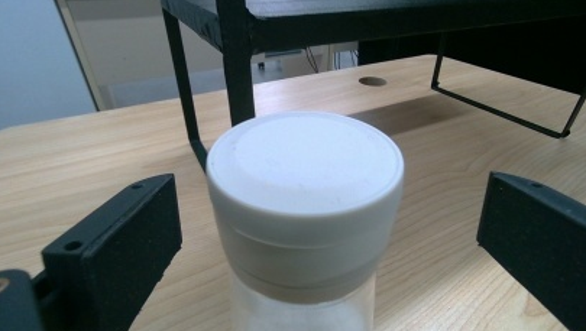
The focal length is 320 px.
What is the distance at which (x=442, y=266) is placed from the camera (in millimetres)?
220

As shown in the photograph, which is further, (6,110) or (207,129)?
(6,110)

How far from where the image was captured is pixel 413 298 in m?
0.20

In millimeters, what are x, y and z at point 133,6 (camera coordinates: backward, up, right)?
(-1172, 598, -597)

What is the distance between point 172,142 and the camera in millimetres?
367

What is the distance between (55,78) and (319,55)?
1.14 meters

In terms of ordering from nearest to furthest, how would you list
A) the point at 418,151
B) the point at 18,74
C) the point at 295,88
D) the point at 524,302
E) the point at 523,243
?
1. the point at 523,243
2. the point at 524,302
3. the point at 418,151
4. the point at 295,88
5. the point at 18,74

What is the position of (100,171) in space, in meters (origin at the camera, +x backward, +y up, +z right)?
(-0.316, -0.006, -0.194)

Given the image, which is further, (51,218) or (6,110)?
(6,110)

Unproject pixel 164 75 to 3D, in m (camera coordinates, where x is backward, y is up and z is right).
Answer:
(-1.334, 0.382, -0.548)

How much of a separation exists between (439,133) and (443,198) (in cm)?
14.6

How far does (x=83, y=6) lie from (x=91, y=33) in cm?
9.2

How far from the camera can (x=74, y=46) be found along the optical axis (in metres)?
1.14

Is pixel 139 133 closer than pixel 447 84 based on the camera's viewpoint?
Yes

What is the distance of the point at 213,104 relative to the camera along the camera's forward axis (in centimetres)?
47.0

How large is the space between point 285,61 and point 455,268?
150.2 cm

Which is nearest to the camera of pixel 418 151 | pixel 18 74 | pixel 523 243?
pixel 523 243

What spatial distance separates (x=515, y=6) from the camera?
23.0 cm

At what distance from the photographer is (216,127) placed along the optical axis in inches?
15.82

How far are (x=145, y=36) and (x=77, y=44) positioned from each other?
0.23 m

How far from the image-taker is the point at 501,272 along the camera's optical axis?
0.22 meters

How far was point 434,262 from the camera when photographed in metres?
0.22

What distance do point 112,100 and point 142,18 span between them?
0.35 metres
